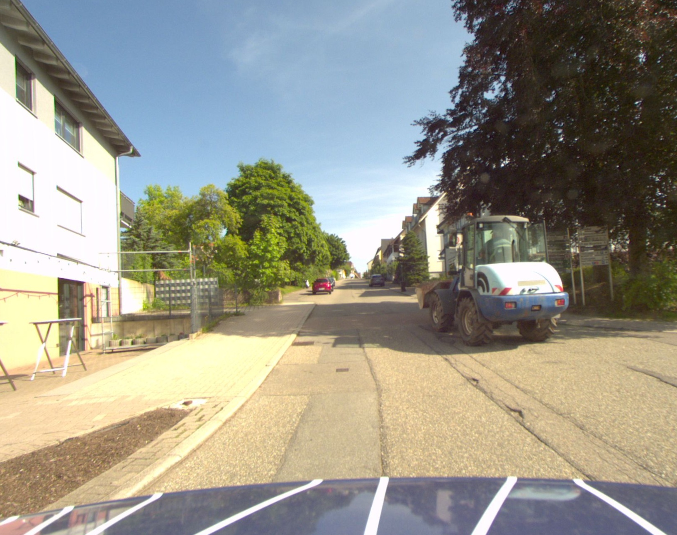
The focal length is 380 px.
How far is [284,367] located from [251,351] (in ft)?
6.28

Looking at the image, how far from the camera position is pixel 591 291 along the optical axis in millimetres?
13513

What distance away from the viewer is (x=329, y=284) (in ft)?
112

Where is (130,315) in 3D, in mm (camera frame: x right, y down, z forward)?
(-9174, 2238, 18298)

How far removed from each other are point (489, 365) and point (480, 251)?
215 centimetres

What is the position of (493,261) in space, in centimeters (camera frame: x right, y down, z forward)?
(315, -11, 727)

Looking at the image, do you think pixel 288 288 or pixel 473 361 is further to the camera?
pixel 288 288

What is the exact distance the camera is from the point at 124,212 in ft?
62.6

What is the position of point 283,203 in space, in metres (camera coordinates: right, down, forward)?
(-3.84, -4.64, 29.04)

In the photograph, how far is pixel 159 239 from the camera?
23.6 meters

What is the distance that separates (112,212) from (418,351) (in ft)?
50.6

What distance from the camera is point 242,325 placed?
13725mm

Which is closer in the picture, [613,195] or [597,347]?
[597,347]

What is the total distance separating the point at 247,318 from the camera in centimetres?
1559

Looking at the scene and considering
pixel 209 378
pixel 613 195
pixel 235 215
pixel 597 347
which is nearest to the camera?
pixel 209 378

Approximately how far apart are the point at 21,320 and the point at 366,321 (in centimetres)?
955

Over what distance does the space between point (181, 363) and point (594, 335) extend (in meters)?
9.59

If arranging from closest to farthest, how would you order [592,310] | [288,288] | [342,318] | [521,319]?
1. [521,319]
2. [592,310]
3. [342,318]
4. [288,288]

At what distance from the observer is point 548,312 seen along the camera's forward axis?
6180mm

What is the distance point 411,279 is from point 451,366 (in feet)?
115

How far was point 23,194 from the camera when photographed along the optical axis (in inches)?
456

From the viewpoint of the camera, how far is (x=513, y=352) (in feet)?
24.0

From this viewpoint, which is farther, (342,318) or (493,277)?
(342,318)
